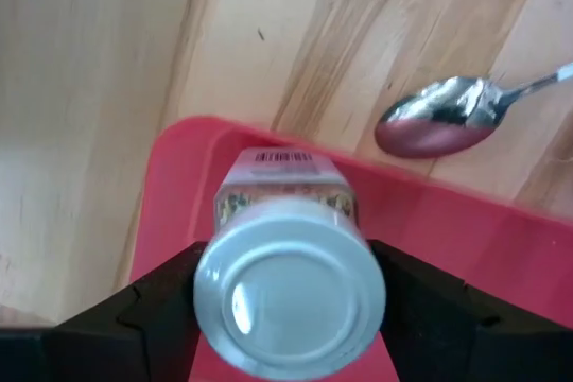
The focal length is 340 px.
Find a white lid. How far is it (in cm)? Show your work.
Position in the image: (230, 317)
Edges: (209, 341), (364, 244)
Size in the image = √((364 − 209)² + (341 − 244)²) = 183 px
Physical size ≈ 4.4 cm
Distance = focal length × physical size / size in the image = 340 × 4.4 / 183 = 8.2 cm
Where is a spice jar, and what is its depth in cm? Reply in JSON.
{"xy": [287, 212], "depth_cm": 7.8}
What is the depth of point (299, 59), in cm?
16.4
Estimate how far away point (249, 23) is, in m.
0.161
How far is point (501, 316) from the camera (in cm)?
6.0
